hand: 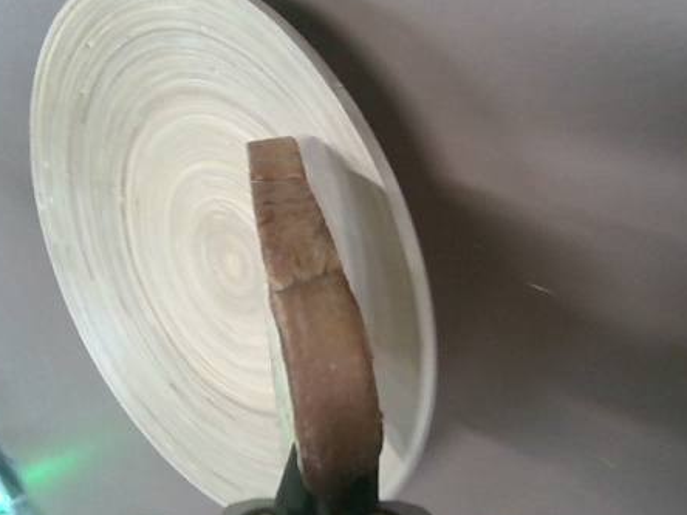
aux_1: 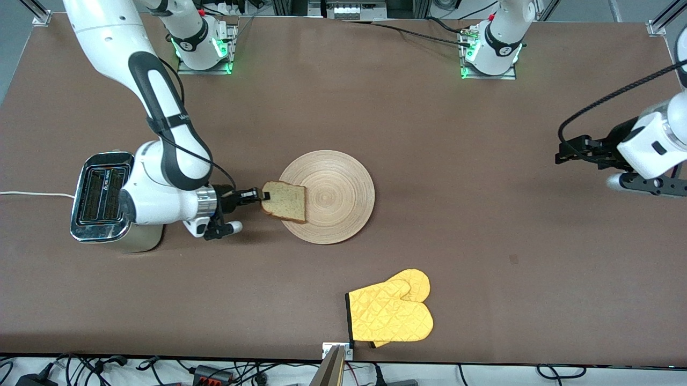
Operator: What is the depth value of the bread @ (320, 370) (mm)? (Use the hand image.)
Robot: approx. 123mm
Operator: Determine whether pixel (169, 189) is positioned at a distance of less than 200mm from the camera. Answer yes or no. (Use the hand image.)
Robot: no
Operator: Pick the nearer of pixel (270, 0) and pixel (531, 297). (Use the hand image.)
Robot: pixel (531, 297)
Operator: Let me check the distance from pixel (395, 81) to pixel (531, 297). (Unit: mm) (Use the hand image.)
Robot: approx. 101mm
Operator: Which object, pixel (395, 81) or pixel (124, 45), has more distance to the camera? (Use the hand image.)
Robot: pixel (124, 45)
